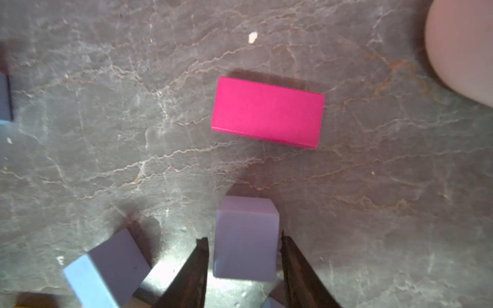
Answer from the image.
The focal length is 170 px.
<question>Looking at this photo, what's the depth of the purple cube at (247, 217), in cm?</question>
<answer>8.4 cm.</answer>
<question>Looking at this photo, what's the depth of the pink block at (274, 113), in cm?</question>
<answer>9.7 cm.</answer>
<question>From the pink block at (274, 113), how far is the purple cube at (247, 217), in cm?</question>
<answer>5.4 cm.</answer>
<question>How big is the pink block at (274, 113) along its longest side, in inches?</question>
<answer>2.4 in.</answer>
